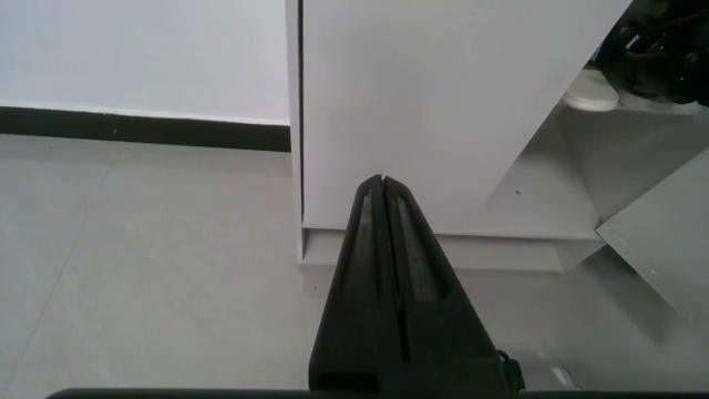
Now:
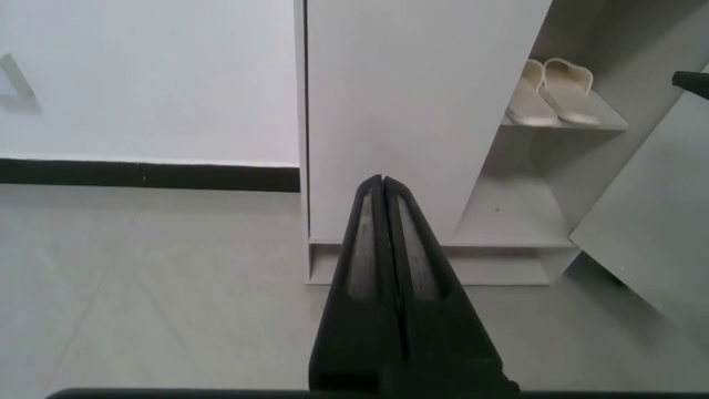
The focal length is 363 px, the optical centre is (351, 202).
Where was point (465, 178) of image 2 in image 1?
[492, 170]
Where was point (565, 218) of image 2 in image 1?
[594, 207]
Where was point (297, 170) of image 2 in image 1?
[289, 132]
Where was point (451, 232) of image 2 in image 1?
[464, 220]
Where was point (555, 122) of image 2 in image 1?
[614, 107]
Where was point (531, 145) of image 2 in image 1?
[563, 114]
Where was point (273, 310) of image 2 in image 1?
[261, 292]
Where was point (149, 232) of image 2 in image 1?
[123, 195]
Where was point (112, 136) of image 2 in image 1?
[70, 82]
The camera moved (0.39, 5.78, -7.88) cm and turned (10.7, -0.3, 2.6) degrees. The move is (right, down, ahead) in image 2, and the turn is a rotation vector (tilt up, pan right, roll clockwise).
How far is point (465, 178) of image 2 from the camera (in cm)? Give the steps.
Match in image 1: (492, 170)
Lens distortion: small
Without the rotation = (492, 170) rotated by (-10.7, 0.3, -2.6) degrees = (494, 232)
Disparity in y = 232 - 178 = 54 px
Pixels from centre = 232 - 202 = 30 px
Depth = (focal length * move down - pixels from centre * move ahead) / disparity = (363 * 5.78 - 30 * (-7.88)) / 54 = (2098.14 - (-236.4)) / 54 = 2334.54 / 54 = 43.2 cm
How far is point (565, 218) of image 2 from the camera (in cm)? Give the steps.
Match in image 1: (594, 207)
Lens distortion: small
Without the rotation = (594, 207) rotated by (-10.7, 0.3, -2.6) degrees = (603, 264)
Disparity in y = 264 - 218 = 46 px
Pixels from centre = 264 - 202 = 62 px
Depth = (focal length * move down - pixels from centre * move ahead) / disparity = (363 * 5.78 - 62 * (-7.88)) / 46 = (2098.14 - (-488.56)) / 46 = 2586.7 / 46 = 56.2 cm
